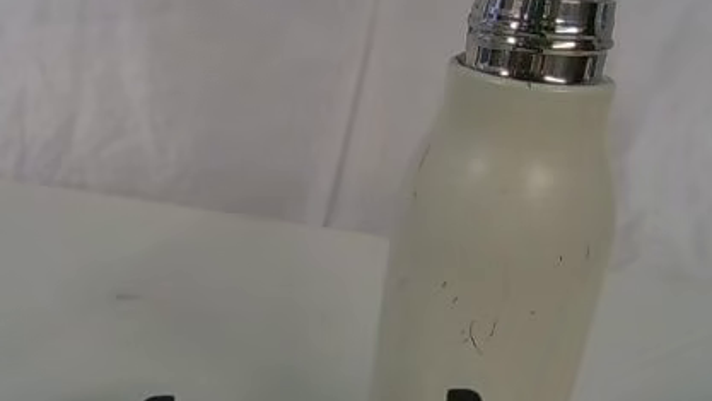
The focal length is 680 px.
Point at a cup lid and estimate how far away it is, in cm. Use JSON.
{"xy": [542, 38], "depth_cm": 17.5}
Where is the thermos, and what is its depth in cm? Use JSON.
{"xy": [499, 304], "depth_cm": 19.4}
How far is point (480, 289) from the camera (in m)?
0.195
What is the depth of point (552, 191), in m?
0.183
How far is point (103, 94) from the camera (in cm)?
65.5
